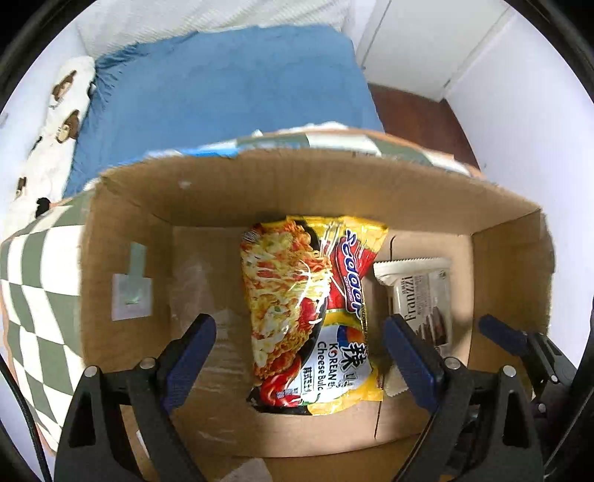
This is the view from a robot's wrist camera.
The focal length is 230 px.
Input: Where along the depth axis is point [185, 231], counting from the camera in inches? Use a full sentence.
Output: Relative to the camera, point [185, 231] sits at a depth of 7.4 in.
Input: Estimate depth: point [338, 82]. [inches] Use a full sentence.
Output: As far as I can tell, point [338, 82] is 26.9 in from the camera.
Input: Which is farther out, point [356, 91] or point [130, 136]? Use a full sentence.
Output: Of point [356, 91] and point [130, 136], the camera is farther from point [356, 91].
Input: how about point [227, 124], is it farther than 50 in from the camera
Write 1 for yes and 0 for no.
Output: 0
